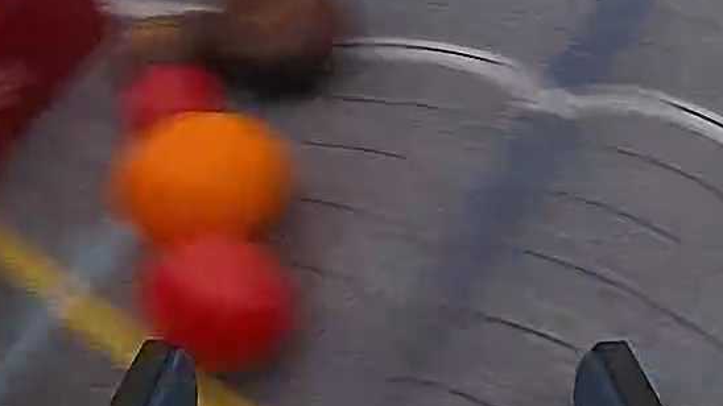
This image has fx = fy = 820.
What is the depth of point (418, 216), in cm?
19.1
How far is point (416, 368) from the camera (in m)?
0.162
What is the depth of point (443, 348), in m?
0.164
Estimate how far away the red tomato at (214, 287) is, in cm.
17.1
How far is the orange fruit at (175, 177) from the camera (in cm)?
19.6
